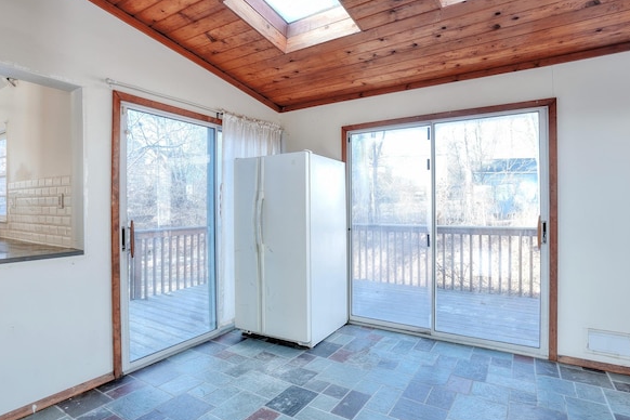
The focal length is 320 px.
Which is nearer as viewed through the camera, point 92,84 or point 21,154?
point 92,84

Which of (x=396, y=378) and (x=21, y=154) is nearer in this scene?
(x=396, y=378)

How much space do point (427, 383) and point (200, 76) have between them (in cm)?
303

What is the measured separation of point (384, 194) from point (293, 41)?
1598 mm

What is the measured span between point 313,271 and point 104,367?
62.8 inches

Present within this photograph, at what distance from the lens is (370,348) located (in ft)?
9.01

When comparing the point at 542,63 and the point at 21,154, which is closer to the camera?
the point at 542,63

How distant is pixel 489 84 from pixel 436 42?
2.12 ft

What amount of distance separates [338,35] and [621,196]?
233 centimetres

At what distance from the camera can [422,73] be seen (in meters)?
2.75

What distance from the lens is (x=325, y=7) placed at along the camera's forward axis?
7.88 ft

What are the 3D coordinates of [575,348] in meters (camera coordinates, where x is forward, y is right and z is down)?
(2.37, 1.95, 1.03)

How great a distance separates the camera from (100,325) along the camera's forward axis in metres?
2.25

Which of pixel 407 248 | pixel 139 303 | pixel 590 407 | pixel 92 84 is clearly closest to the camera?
pixel 590 407

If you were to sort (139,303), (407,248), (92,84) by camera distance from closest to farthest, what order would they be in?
1. (92,84)
2. (139,303)
3. (407,248)

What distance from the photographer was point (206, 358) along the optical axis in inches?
103

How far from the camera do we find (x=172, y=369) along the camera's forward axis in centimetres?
246

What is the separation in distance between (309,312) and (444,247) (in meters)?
1.34

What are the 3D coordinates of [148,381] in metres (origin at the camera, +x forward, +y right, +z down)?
(2.29, -1.14, 1.18)

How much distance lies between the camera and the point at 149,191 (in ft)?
8.55

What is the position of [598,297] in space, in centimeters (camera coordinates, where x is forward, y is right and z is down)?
(229, 205, 63)

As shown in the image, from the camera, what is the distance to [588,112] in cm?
228

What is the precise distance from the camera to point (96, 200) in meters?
2.24
